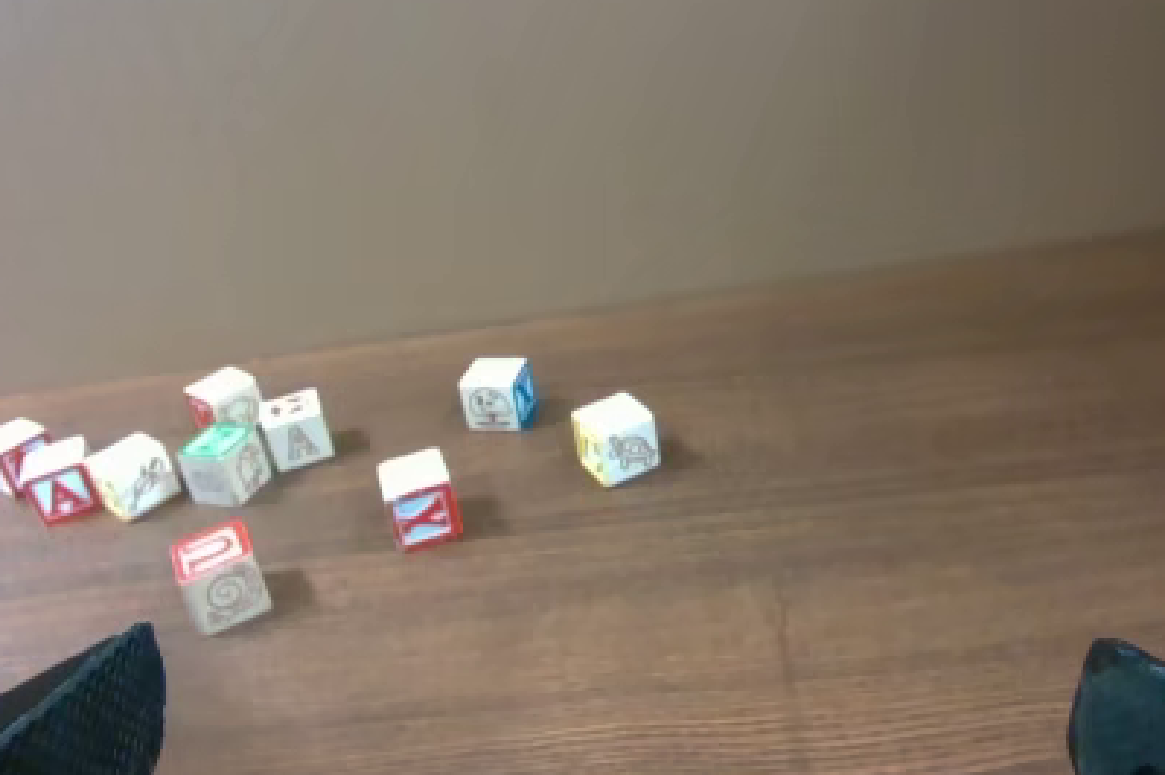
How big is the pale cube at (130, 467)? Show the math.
Real size ~ 3.7 cm
Opposite edges: (118, 444), (153, 509)
Apparent size = sqrt((153 - 118)**2 + (509 - 444)**2) = 74 px
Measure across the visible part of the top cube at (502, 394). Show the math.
Real size ~ 3.9 cm
Opposite edges: (461, 394), (534, 394)
Apparent size = 534 - 461 = 73 px
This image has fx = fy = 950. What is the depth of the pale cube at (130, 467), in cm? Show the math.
Distance = focal length * real size / apparent size = 950 * 3.7 / 74 = 47.5 cm
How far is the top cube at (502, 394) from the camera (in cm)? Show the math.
Distance = focal length * real size / apparent size = 950 * 3.9 / 73 = 50.8 cm
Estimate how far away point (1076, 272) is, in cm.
59.5
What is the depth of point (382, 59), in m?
0.567
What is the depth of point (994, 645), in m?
0.332
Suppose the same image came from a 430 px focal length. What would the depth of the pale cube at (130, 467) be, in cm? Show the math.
Distance = focal length * real size / apparent size = 430 * 3.7 / 74 = 21.5 cm
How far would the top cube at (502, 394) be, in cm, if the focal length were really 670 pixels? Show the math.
Distance = focal length * real size / apparent size = 670 * 3.9 / 73 = 35.8 cm
